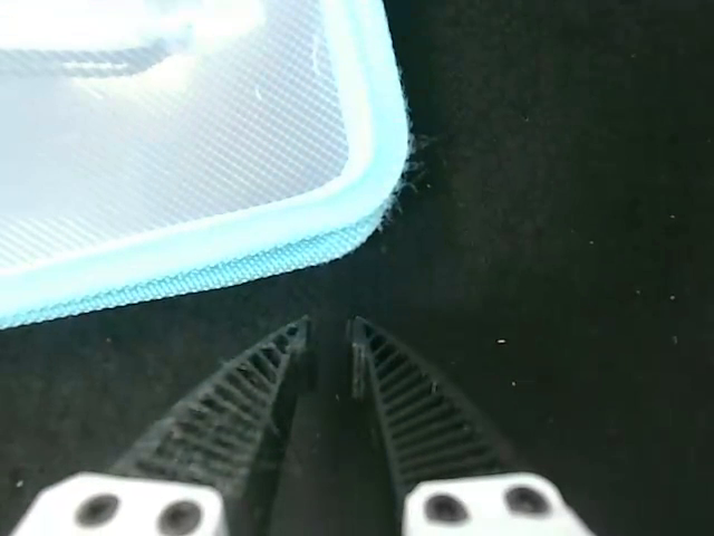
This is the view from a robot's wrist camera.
Q1. distance from pixel [374, 59] to pixel [610, 399]? In centimetres, please.
A1. Around 12.0 cm.

Q2. What's the distance to pixel [610, 399] from the camera position? In centimetres, please.
A2. The camera is 15.2 cm from pixel [610, 399].

Q3. Looking at this photo, what's the depth of pixel [144, 147]? In centimetres, please.
A3. About 15.4 cm.

Q4. Who's closer to the camera, pixel [194, 315] or pixel [364, 124]?
A4. Pixel [364, 124] is closer.

